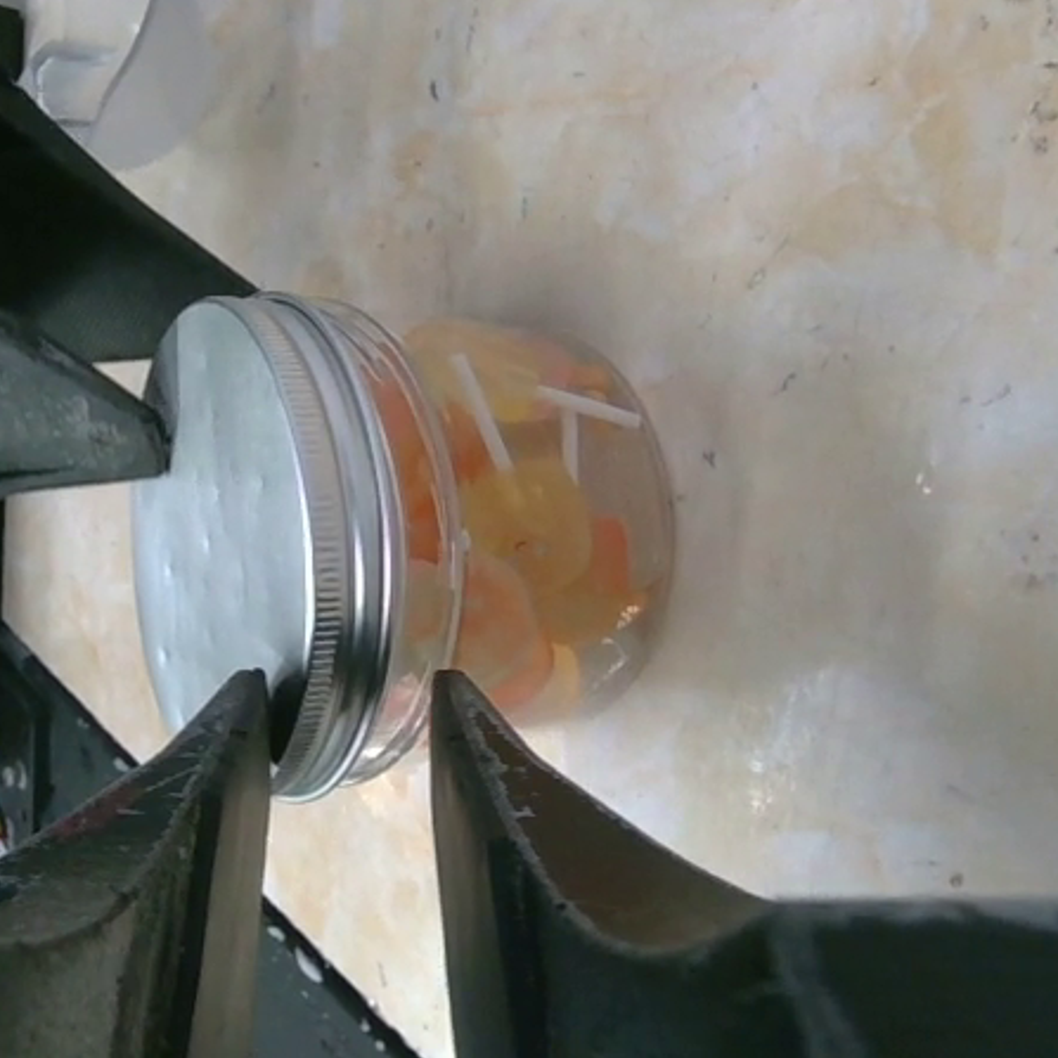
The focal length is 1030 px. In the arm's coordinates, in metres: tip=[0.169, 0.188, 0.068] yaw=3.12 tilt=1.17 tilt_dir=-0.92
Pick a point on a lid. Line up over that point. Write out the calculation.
Lid: at (259, 526)
Going straight down, the gripper lands at: (533, 662)
Offset right in the picture ~ -0.010 m
Offset up in the picture ~ 0.023 m
Picture right, in the arm's axes = (cos(yaw), sin(yaw)) = (cos(3.12), sin(3.12)) = (-1.000, 0.022)
Picture up, in the arm's axes = (-sin(yaw), cos(yaw)) = (-0.022, -1.000)
Move = offset right * picture right + offset up * picture up = -0.010 * (-1.000, 0.022) + 0.023 * (-0.022, -1.000) = (0.009, -0.023) m
Target = tip + move = (0.169, 0.188) + (0.009, -0.023) = (0.178, 0.165) m
Distance to move = sqrt(0.009**2 + (-0.023)**2) = 0.025 m
Lined up before moving (within 0.02 m)? 0.025 >= 0.02, so no
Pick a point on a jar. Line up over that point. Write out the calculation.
Jar: at (405, 514)
Going straight down, the gripper lands at: (533, 662)
Offset right in the picture ~ 0.006 m (measured in the arm's xy plane; from this camera angle, the point appears left of the landing spot)
Offset up in the picture ~ 0.024 m
Picture right, in the arm's axes = (cos(yaw), sin(yaw)) = (cos(3.12), sin(3.12)) = (-1.000, 0.022)
Picture up, in the arm's axes = (-sin(yaw), cos(yaw)) = (-0.022, -1.000)
Move = offset right * picture right + offset up * picture up = 0.006 * (-1.000, 0.022) + 0.024 * (-0.022, -1.000) = (-0.007, -0.024) m
Target = tip + move = (0.169, 0.188) + (-0.007, -0.024) = (0.162, 0.164) m
Distance to move = sqrt((-0.007)**2 + (-0.024)**2) = 0.025 m
Lined up before moving (within 0.02 m)? 0.025 >= 0.02, so no
